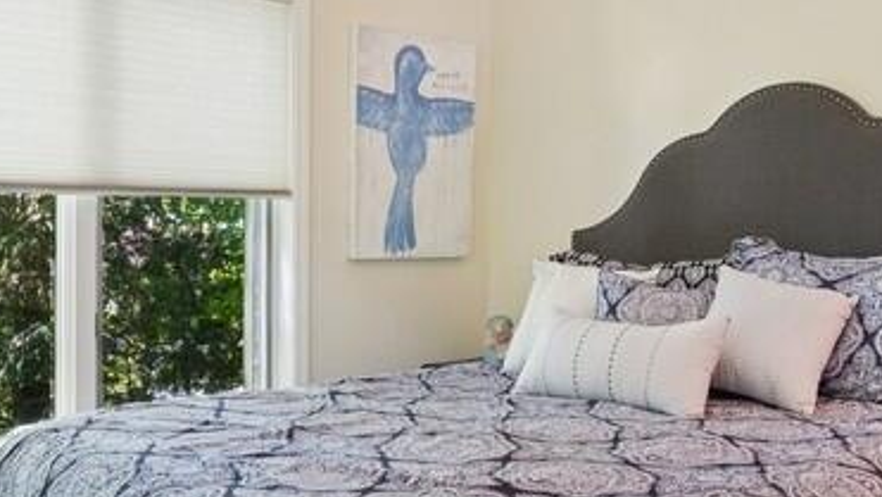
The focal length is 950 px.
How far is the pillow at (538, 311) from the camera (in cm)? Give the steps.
Endpoints: (554, 260), (515, 377)
Real span ≈ 34.5 cm
Span in pixels = √((554 − 515)² + (377 − 260)²) = 123 px
Depth = focal length × real span ÷ span in pixels = 950 × 34.5 ÷ 123 = 266.5 cm
